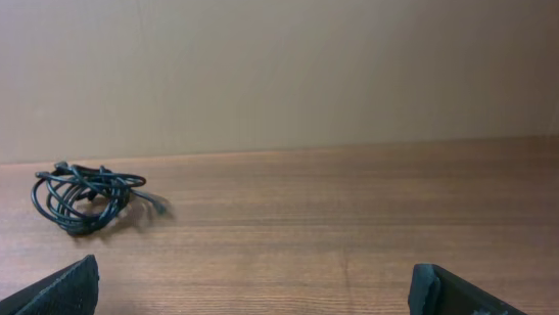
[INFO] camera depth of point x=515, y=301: 30.9 centimeters
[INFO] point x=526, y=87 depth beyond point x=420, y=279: 49.3 centimeters
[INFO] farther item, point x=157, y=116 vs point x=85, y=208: point x=157, y=116
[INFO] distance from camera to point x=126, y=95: 58.9 centimeters
